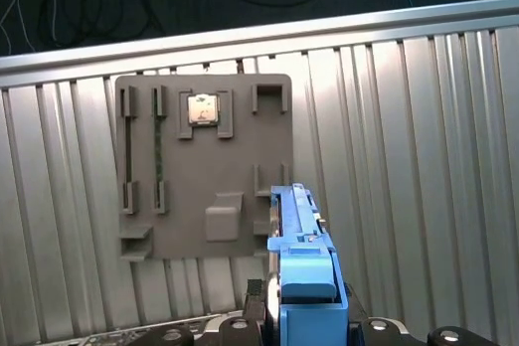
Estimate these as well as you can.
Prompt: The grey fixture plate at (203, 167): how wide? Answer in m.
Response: 0.205 meters or so.

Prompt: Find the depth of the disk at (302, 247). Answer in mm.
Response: The disk at (302, 247) sits about 124 millimeters away.

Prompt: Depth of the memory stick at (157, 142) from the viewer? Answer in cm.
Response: Close to 45.5 centimeters.

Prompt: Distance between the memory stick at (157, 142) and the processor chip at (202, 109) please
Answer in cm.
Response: Around 6.5 centimeters, point to point.

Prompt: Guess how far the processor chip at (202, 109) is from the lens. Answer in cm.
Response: Somewhere near 45.2 centimeters.

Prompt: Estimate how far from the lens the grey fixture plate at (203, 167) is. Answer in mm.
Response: Depth: 464 millimeters.

